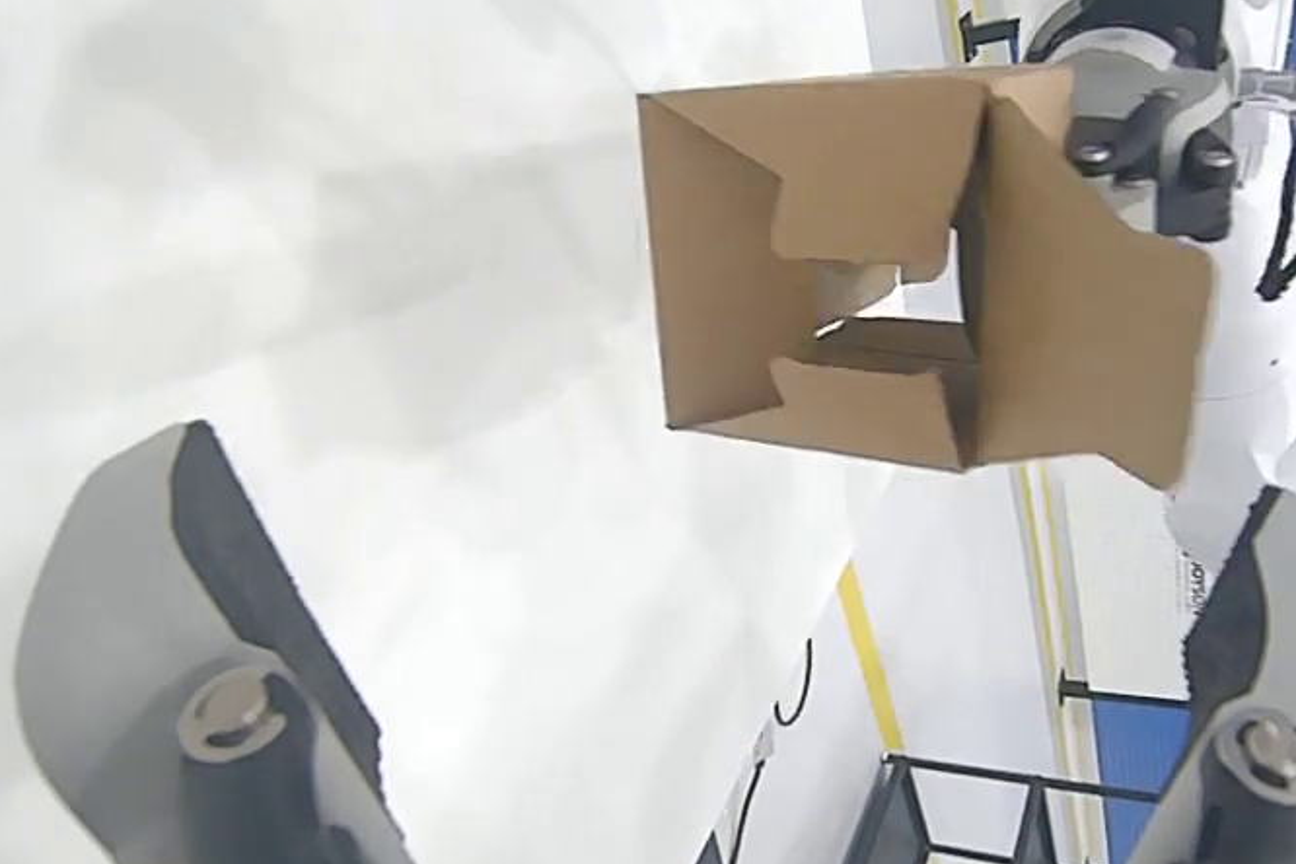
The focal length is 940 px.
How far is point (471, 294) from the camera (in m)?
0.33
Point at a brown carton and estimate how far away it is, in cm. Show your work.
Position in the image: (794, 197)
Opposite edges: (919, 74), (939, 465)
Span in the image = √((939 − 919)² + (465 − 74)²) = 392 px
True span ≈ 7.9 cm
Distance = focal length × true span ÷ span in the image = 940 × 7.9 ÷ 392 = 18.9 cm
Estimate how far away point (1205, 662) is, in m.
0.10
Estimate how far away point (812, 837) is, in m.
2.02
